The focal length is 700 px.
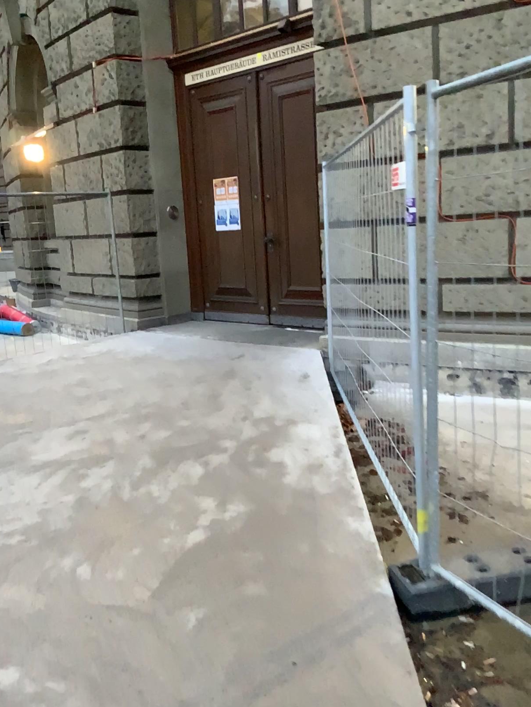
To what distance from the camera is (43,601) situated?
275cm

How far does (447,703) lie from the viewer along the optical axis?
223 centimetres

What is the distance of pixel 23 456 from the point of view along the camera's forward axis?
14.0 feet

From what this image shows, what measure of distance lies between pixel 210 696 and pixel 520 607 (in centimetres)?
126

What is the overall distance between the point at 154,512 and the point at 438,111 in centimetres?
223

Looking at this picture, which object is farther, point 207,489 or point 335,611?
point 207,489

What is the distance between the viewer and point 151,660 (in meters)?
2.37

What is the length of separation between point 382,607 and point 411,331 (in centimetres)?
102

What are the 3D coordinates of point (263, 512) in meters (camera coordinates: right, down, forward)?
(-0.01, 0.77, 3.39)

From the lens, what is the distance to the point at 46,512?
3511 mm

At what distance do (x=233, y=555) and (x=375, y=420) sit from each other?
3.77ft

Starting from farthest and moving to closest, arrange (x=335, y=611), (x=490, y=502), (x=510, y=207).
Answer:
(x=490, y=502) → (x=335, y=611) → (x=510, y=207)

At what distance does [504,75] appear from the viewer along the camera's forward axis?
6.93ft

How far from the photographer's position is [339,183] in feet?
11.9

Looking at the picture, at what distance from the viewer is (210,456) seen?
411 centimetres

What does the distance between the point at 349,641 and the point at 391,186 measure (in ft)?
5.94

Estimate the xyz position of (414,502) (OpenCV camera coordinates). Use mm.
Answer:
(596, 595, 2816)

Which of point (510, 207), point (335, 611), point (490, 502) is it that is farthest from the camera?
point (490, 502)

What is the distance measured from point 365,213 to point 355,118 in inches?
18.0

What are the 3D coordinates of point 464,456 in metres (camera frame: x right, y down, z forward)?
(1.14, 0.59, 4.03)

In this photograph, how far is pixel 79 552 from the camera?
3.11 metres

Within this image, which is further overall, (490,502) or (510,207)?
(490,502)

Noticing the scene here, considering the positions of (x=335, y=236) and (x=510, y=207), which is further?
(x=335, y=236)
